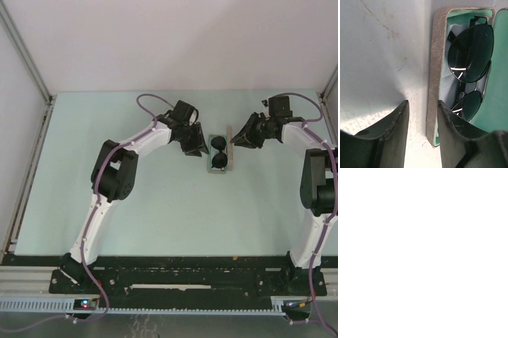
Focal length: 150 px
How far ahead of your fingertips is the open grey case located at 433,70, counting only the way the gripper faces, in millimetres? Roughly is fine. Answer in JSON.
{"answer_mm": 19}
How far from the tips of my gripper is the sunglasses located at 471,66, in millimetres? Roughly is fine. Answer in JSON.
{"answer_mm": 60}
In this wrist-cam shot, is the open grey case located at 433,70 on the left or the right side of the fingers? Answer in JSON.
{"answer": "right"}
